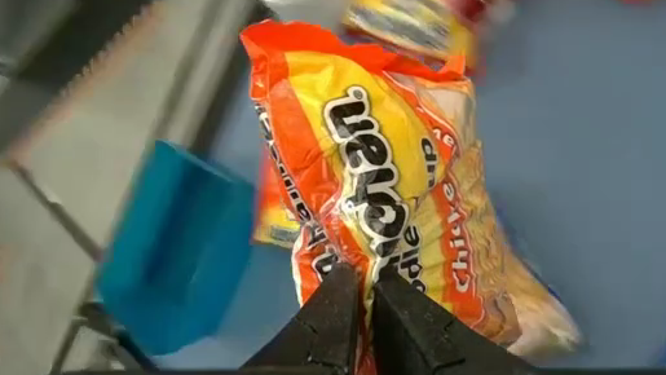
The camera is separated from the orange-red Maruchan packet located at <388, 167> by 0.102 meters.
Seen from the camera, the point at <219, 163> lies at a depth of 0.454 meters.
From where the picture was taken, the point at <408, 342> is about 0.068 meters away.
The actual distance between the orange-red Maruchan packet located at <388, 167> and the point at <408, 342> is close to 0.045 meters.
